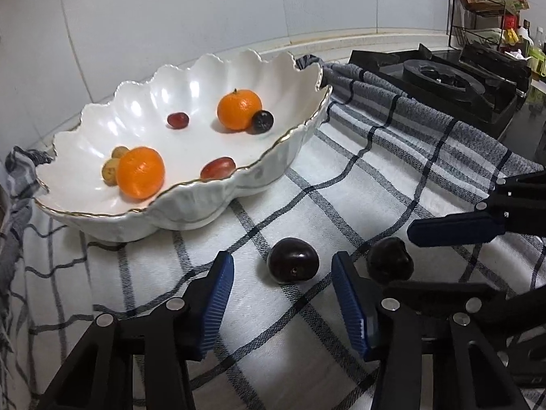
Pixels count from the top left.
Let's figure out how wide the dark plum at x=292, y=260 is. Use a full sentence.
Width-wise, the dark plum at x=292, y=260 comes in at 1.1 in.
Is it the dark plum at x=292, y=260 or the scalloped white bowl at x=78, y=198 that's closer to the camera? Use a full sentence.
When the dark plum at x=292, y=260 and the scalloped white bowl at x=78, y=198 are compared by distance to the camera, the closer is the dark plum.
